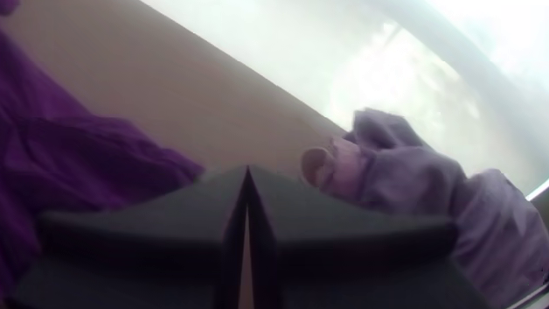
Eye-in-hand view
Let me know the depth of the surface at (30, 165). Answer: 16.7 centimetres
Let me know the depth of the surface at (274, 31). Answer: 49.1 centimetres
Let me know the depth of the surface at (277, 158). Answer: 34.3 centimetres
Let me know the depth of the surface at (86, 200). Answer: 18.1 centimetres
